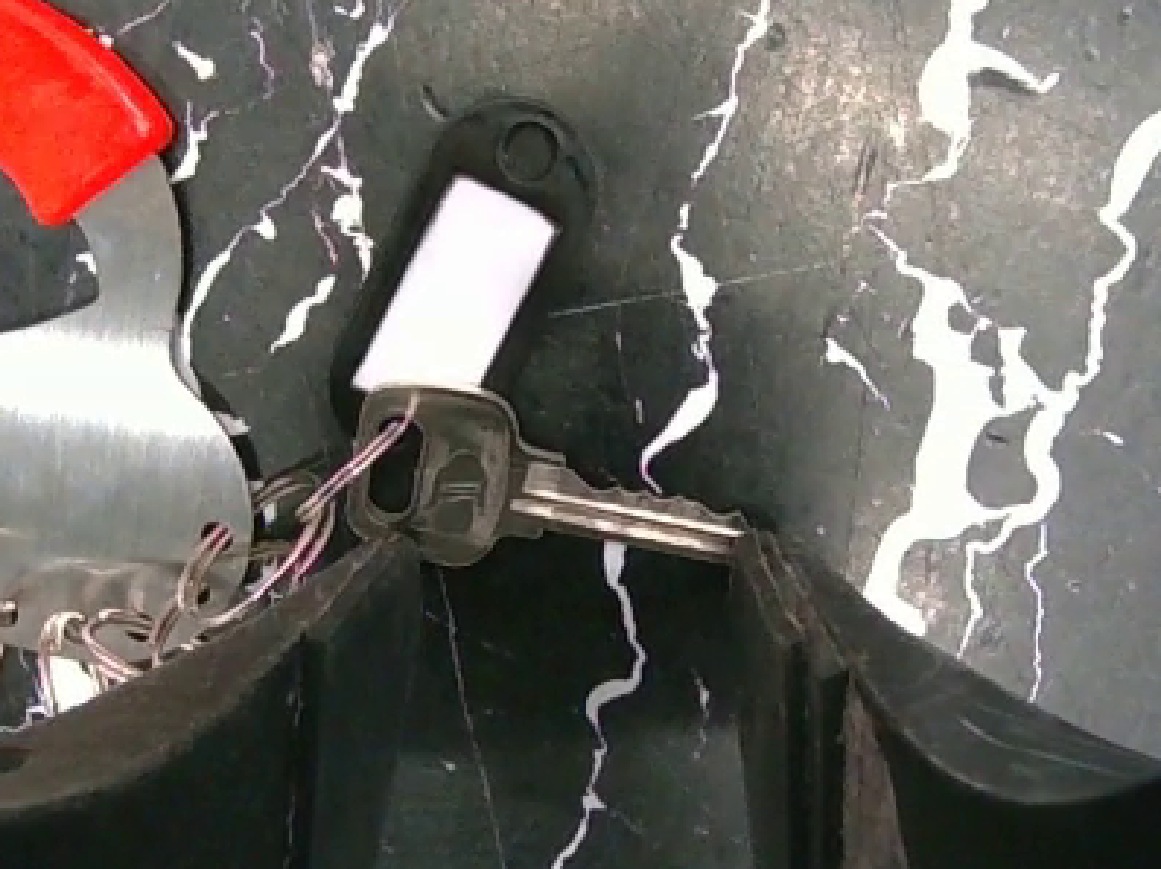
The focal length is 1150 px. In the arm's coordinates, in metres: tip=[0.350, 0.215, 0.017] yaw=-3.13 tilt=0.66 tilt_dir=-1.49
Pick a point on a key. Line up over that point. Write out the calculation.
Key: pixel (488, 485)
Where the gripper would land: (573, 547)
Offset right in the image ≈ -0.010 m
Offset up in the image ≈ 0.009 m
Image right, in the arm's axes = (cos(yaw), sin(yaw)) = (cos(-3.13), sin(-3.13)) = (-1.000, -0.012)
Image up, in the arm's axes = (-sin(yaw), cos(yaw)) = (0.012, -1.000)
Move = offset right × image right + offset up × image up = -0.010 × (-1.000, -0.012) + 0.009 × (0.012, -1.000) = (0.010, -0.009) m
New position = tip + move = (0.350, 0.215) + (0.010, -0.009) = (0.360, 0.206) m
Distance to move = √(0.010² + (-0.009)²) = 0.013 m
Lined up to begin with (within 0.02 m)? 0.013 < 0.02, so yes
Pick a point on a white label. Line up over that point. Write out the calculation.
White label: pixel (479, 252)
Where the gripper would land: (573, 547)
Offset right in the image ≈ -0.012 m
Offset up in the image ≈ 0.038 m
Image right, in the arm's axes = (cos(yaw), sin(yaw)) = (cos(-3.13), sin(-3.13)) = (-1.000, -0.012)
Image up, in the arm's axes = (-sin(yaw), cos(yaw)) = (0.012, -1.000)
Move = offset right × image right + offset up × image up = -0.012 × (-1.000, -0.012) + 0.038 × (0.012, -1.000) = (0.012, -0.038) m
New position = tip + move = (0.350, 0.215) + (0.012, -0.038) = (0.362, 0.177) m
Distance to move = √(0.012² + (-0.038)²) = 0.040 m
Lined up to begin with (within 0.02 m)? 0.040 ≥ 0.02, so no
